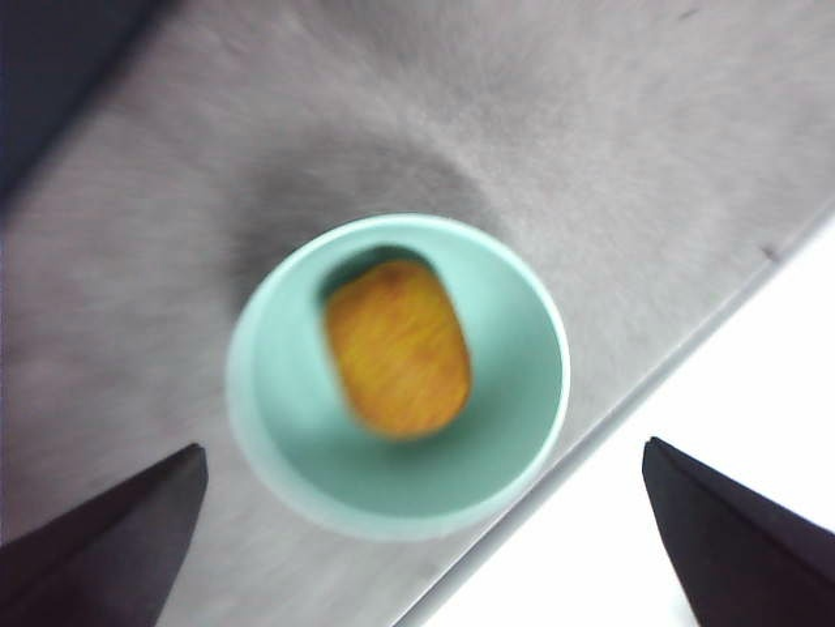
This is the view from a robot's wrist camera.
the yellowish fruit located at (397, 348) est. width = 5 cm
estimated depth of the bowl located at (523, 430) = 24 cm
